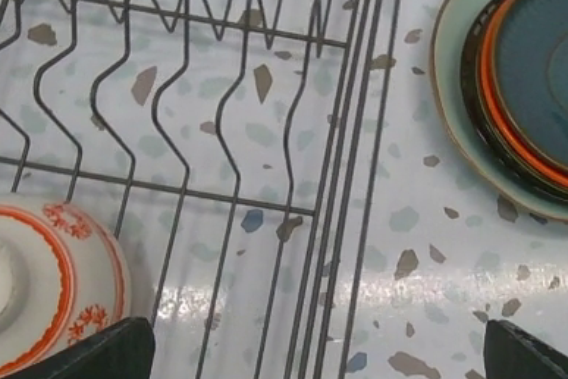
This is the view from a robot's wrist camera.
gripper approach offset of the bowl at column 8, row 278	7.0 centimetres.
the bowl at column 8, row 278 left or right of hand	Left.
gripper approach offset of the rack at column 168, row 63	24.5 centimetres.
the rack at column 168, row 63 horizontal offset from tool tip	10.5 centimetres left.
